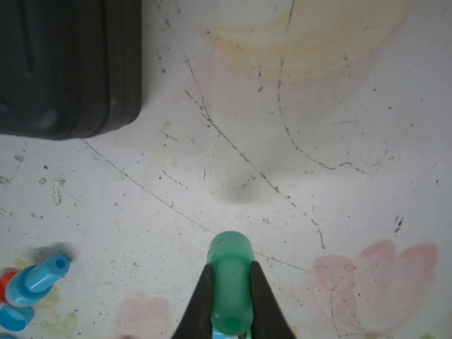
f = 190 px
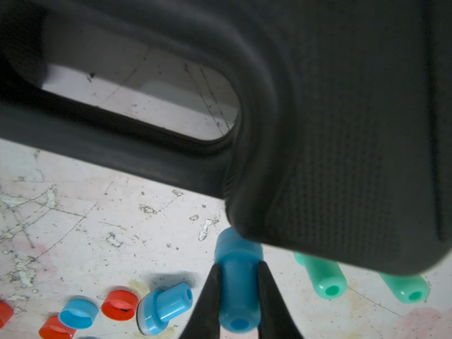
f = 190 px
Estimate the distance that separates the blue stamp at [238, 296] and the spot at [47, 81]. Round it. 13 cm.
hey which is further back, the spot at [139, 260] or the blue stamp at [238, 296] The spot at [139, 260].
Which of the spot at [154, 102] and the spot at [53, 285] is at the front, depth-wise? The spot at [154, 102].
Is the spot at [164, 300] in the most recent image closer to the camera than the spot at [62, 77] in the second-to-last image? No.
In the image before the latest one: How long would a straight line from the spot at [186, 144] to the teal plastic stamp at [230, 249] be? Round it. 7 cm.
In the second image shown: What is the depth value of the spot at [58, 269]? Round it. 15 cm.
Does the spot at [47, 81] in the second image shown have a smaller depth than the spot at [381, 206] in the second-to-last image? Yes.
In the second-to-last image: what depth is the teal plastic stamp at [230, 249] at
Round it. 10 cm.
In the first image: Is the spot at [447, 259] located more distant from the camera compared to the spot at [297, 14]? Yes.
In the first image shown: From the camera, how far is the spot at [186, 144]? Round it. 13 cm.
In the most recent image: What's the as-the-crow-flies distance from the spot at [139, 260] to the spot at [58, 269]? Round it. 6 cm.
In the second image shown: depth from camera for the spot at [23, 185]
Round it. 12 cm.
